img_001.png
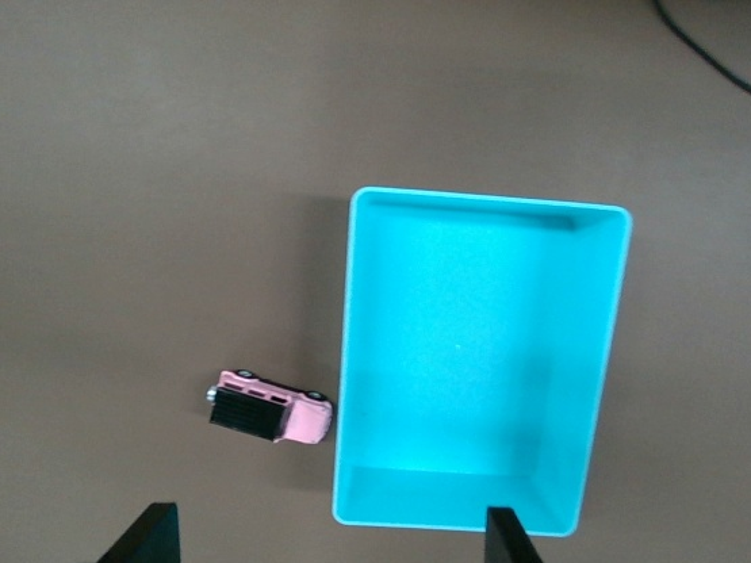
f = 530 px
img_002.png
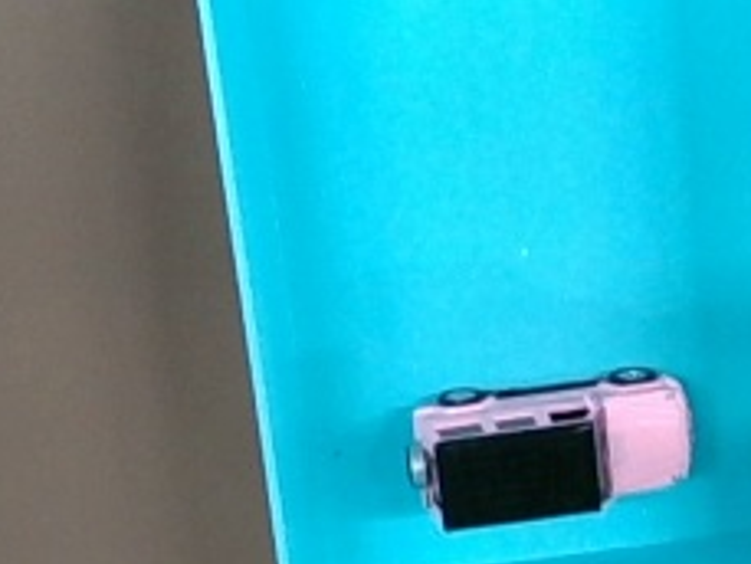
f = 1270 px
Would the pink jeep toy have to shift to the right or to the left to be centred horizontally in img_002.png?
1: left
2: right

1

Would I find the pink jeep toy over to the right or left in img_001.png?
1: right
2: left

2

